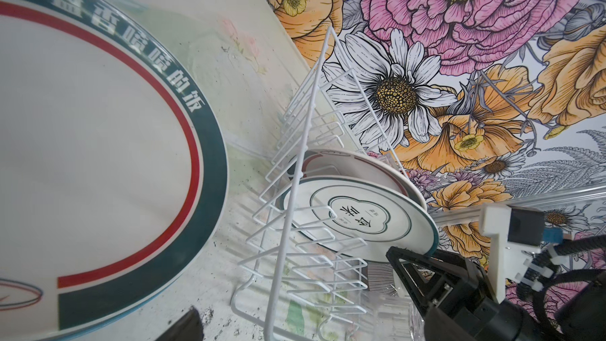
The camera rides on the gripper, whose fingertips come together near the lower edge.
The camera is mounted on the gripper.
required vertical fingertip shift to the flat plate at pixel (104, 157), wrist frame (cm; use signs: + is down): -4.1
the leaning plate at pixel (367, 216) left/right from fingers (cm; count left as positive): -6.7
the leaning plate at pixel (367, 216) observed depth (cm): 27.7
the flat plate at pixel (104, 157) depth estimate (cm): 15.0
